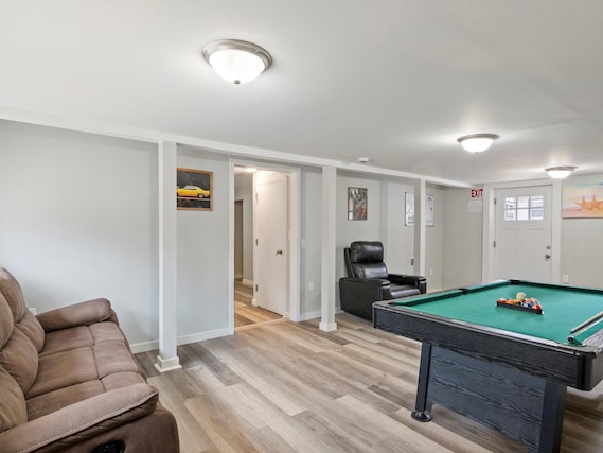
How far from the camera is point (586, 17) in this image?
1293 mm

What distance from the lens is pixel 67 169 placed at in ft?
10.2

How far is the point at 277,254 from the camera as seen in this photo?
4975mm

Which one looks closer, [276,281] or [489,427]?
[489,427]

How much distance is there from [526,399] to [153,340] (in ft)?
10.5

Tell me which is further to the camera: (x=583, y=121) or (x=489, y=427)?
(x=583, y=121)

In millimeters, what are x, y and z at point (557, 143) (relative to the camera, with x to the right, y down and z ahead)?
(2442, -786, 3282)

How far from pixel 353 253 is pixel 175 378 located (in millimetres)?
2883

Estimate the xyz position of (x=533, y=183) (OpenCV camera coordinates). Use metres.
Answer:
(3.84, -0.72, 5.71)

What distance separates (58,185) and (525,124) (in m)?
3.89

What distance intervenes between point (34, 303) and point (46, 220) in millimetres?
711

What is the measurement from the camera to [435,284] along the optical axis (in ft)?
22.4

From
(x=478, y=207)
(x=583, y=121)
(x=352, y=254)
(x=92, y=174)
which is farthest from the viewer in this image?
(x=478, y=207)

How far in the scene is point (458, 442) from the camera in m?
2.08

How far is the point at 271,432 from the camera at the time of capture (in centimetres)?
219

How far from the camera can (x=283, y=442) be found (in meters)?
2.09

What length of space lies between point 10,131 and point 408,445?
372 centimetres

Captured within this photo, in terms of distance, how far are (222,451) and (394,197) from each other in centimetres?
479

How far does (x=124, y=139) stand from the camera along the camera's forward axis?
3.36m

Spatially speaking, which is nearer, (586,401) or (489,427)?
(489,427)

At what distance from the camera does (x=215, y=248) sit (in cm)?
397

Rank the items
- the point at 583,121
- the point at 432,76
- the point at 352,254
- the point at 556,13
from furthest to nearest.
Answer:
the point at 352,254 > the point at 583,121 > the point at 432,76 > the point at 556,13

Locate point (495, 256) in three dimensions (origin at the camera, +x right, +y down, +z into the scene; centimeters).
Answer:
(355, 54, 632)
